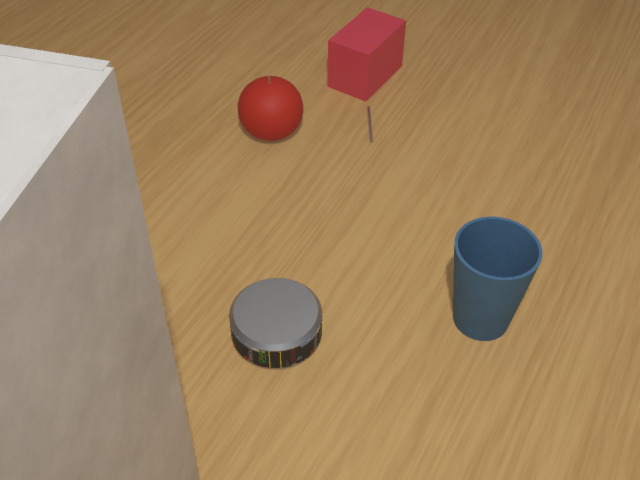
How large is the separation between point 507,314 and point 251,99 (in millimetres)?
381

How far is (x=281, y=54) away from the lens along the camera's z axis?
3.543ft

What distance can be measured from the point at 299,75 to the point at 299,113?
0.140 meters

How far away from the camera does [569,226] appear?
2.820ft

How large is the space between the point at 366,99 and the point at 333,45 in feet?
0.257

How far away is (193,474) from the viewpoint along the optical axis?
62.3 cm

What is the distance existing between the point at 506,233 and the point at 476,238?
0.027 metres

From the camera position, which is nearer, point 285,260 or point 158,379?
point 158,379

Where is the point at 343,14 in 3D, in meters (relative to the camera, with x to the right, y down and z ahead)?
(0.034, -0.322, 1.151)

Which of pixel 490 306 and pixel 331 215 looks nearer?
pixel 490 306

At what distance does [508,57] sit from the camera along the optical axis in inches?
42.48

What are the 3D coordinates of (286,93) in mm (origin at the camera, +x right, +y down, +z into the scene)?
(-38, -165, 911)

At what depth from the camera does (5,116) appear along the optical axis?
33.9 cm

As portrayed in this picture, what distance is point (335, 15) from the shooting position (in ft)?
3.770

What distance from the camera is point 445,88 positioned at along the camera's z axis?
1030mm

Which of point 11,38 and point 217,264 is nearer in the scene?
point 217,264

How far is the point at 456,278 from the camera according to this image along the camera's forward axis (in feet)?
2.351
